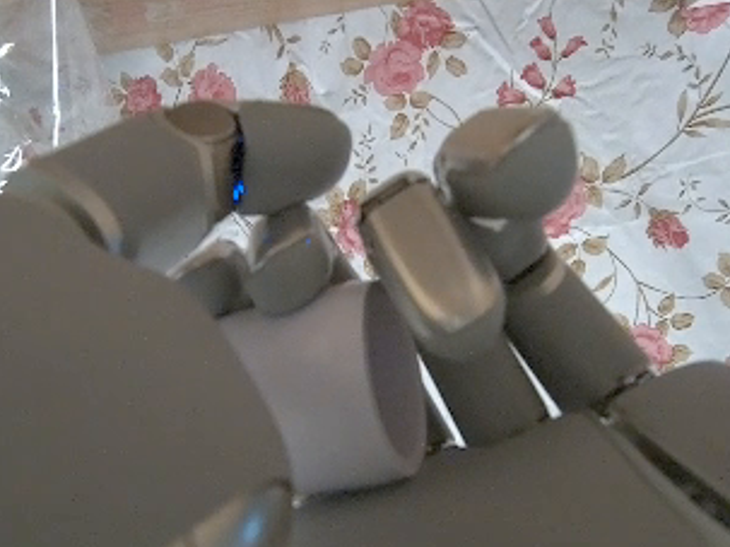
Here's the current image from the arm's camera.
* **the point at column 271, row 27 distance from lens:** 0.580 m
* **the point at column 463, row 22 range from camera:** 0.554 m
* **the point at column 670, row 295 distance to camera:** 0.559 m
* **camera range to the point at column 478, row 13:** 0.551 m
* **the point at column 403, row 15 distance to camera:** 0.561 m
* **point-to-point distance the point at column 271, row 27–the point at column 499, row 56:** 0.238 m
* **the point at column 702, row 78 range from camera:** 0.533 m
